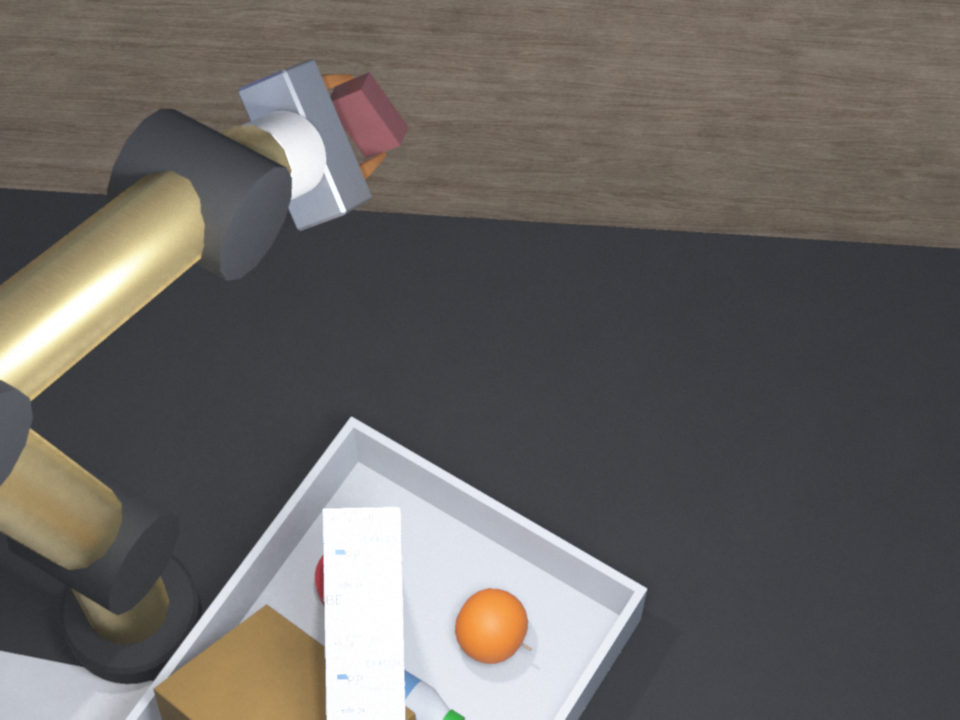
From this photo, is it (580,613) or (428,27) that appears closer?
(580,613)

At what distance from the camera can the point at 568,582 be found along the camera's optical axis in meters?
1.63

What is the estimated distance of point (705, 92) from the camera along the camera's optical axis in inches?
104.23

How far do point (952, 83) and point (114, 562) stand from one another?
1663 millimetres

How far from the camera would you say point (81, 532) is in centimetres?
134.5

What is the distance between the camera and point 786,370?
5.723ft

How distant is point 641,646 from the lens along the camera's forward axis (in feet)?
5.31

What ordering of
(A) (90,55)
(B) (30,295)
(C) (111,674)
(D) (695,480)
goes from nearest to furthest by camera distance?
(B) (30,295) < (C) (111,674) < (D) (695,480) < (A) (90,55)

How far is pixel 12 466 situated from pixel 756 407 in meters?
0.79

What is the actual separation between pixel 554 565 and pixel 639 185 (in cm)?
105.3

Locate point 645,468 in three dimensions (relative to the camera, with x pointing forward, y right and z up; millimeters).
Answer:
(1697, 151, -99)

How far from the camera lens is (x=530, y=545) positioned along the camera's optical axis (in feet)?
5.30

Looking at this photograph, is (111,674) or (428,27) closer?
(111,674)

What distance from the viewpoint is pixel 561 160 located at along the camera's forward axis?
259.3 cm

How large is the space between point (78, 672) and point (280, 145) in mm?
525

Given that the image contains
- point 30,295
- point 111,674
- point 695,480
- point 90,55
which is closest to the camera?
point 30,295

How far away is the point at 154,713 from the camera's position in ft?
5.06

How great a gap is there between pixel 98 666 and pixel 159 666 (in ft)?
0.17

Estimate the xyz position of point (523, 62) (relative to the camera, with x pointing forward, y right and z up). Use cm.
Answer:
(267.3, 6.2, 42.7)

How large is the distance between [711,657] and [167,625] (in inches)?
18.44

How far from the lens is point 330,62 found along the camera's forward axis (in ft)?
8.77

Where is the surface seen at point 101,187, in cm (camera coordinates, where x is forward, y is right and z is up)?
(257.3, -52.3, 23.8)
